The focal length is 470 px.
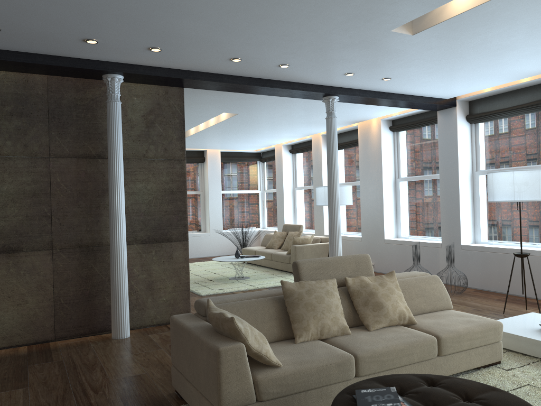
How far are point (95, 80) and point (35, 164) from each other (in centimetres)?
116

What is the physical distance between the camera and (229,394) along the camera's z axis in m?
2.75

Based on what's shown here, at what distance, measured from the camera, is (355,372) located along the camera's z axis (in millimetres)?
3211

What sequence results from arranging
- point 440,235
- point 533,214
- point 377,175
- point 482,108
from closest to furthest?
1. point 533,214
2. point 482,108
3. point 440,235
4. point 377,175

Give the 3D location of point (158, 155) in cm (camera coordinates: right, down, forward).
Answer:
(-136, -57, 567)

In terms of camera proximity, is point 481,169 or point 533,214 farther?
point 481,169

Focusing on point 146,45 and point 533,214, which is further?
point 533,214

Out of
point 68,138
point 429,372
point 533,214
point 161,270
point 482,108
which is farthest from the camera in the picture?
point 482,108

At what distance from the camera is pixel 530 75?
6.13 m

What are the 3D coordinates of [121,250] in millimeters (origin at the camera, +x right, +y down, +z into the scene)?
(-1634, 525, 5147)

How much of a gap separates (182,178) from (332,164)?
2.10 m

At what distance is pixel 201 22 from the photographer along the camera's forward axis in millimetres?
4024

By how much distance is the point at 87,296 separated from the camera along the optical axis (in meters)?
5.26

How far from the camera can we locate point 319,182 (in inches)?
434

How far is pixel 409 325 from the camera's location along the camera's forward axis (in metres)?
3.87

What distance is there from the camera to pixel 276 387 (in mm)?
2895

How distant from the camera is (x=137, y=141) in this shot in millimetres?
5555

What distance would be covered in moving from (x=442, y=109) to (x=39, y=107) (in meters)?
5.96

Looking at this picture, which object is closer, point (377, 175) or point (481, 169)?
point (481, 169)

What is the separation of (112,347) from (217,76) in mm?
3238

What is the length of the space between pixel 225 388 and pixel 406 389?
3.39 ft

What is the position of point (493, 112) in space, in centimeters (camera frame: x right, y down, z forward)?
(340, -138, 715)

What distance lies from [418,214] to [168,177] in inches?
199
